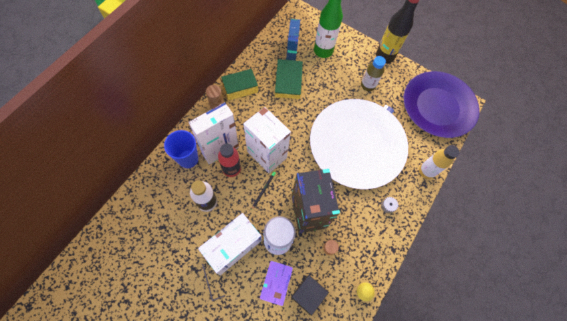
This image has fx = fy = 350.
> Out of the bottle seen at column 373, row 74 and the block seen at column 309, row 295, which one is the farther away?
Farther: the bottle
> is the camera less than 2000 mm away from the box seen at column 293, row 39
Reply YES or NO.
YES
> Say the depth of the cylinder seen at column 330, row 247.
The camera is 806 mm from the cylinder seen at column 330, row 247.
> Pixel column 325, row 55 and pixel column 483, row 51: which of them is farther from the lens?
Looks like pixel column 483, row 51.
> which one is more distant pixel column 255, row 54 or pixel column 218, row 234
My answer is pixel column 255, row 54.
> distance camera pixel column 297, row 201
It's 780 mm away.
